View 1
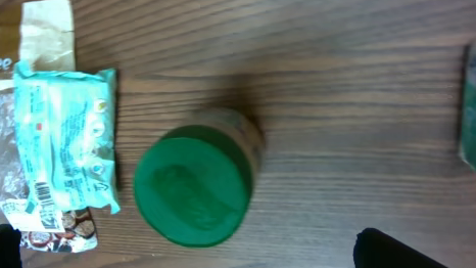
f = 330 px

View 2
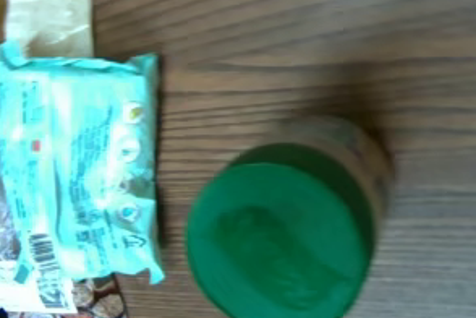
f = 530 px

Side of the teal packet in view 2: left.
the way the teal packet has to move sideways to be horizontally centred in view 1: right.
